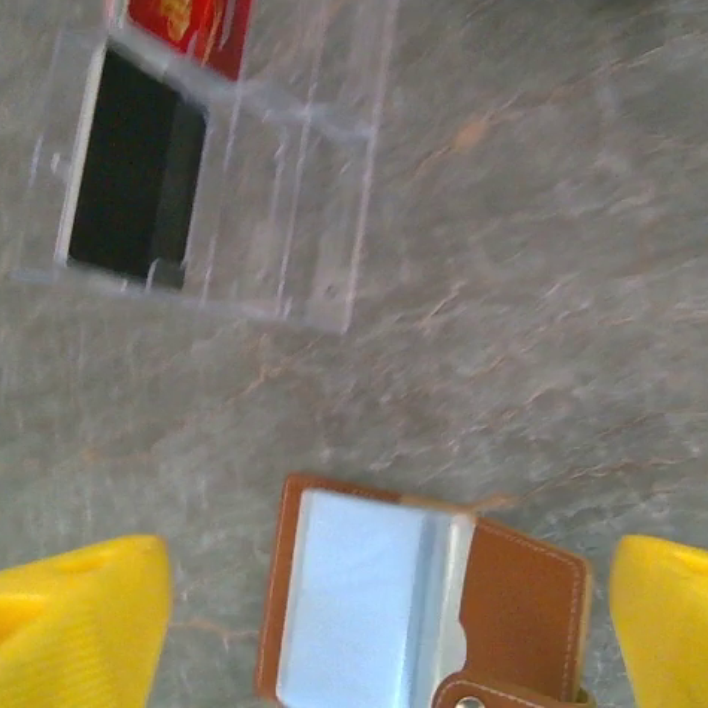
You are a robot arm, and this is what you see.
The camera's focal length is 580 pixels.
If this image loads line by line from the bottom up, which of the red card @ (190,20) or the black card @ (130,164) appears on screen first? the black card
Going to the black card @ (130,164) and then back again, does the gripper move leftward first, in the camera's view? yes
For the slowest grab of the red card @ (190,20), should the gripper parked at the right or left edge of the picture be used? right
